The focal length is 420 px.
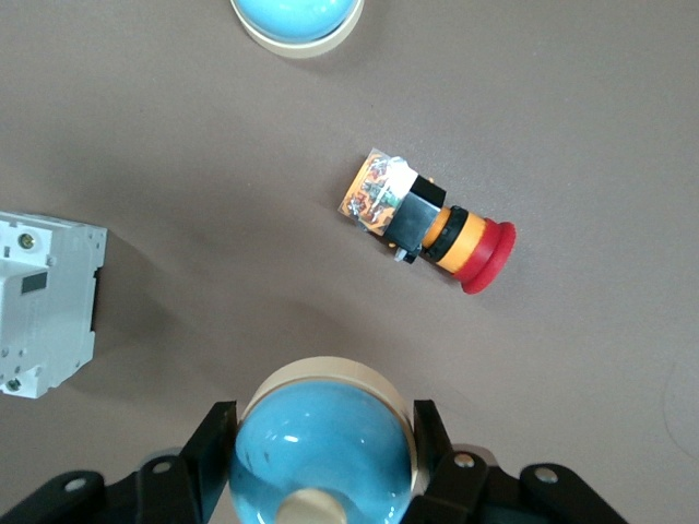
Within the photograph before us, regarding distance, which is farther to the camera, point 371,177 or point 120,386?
point 120,386

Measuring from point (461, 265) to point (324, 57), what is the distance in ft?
0.392

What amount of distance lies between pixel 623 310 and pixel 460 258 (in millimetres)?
105

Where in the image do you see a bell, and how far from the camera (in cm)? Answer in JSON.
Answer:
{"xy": [324, 454], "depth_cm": 12.0}

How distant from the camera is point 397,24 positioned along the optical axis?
0.661 ft

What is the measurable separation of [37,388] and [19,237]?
0.067m

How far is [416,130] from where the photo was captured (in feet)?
0.684

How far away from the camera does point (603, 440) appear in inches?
9.15

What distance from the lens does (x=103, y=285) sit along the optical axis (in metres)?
0.219

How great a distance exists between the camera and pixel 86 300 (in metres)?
0.209

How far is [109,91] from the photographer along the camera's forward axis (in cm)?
20.5

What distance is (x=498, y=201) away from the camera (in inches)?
8.41

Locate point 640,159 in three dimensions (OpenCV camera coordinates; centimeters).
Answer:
(14.5, -5.2, 21.1)

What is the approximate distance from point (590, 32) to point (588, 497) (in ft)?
0.676

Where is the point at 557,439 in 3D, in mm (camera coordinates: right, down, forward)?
(114, 98, 232)

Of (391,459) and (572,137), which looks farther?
(572,137)

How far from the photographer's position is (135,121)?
208 mm

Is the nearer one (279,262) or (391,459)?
(391,459)
